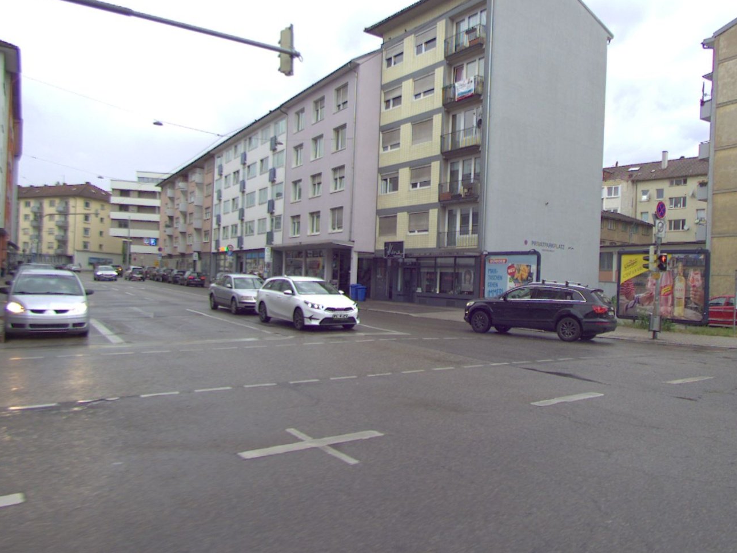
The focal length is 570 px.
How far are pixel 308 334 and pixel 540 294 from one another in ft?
24.1

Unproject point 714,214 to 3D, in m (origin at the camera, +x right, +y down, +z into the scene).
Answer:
(23.01, -4.00, 36.14)

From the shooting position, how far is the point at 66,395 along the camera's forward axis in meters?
7.98

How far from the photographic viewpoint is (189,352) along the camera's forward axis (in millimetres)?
12100

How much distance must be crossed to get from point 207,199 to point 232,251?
20.6 meters

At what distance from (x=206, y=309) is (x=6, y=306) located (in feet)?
36.3

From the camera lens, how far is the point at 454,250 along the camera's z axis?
32385 millimetres

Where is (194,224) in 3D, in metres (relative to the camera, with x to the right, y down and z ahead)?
(-21.53, -6.23, 72.59)

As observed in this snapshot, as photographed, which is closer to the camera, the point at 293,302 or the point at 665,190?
the point at 293,302

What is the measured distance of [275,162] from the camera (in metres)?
51.3

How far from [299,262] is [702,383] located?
41796mm

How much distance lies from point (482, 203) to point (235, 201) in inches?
1454

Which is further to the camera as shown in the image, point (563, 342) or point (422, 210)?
point (422, 210)

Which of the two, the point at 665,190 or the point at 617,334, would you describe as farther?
the point at 665,190

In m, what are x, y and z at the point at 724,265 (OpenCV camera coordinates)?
(23.25, -0.73, 35.49)

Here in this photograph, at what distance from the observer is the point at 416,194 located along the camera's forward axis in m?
35.4

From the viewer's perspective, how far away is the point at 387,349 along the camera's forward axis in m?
13.0

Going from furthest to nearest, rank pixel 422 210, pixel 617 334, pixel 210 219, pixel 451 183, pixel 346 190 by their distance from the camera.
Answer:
pixel 210 219
pixel 346 190
pixel 422 210
pixel 451 183
pixel 617 334

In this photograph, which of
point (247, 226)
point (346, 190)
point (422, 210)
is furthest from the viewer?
point (247, 226)

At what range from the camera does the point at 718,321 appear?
24054 mm

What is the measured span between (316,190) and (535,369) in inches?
1381

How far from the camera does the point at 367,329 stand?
17408 mm

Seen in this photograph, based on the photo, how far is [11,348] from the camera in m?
12.5
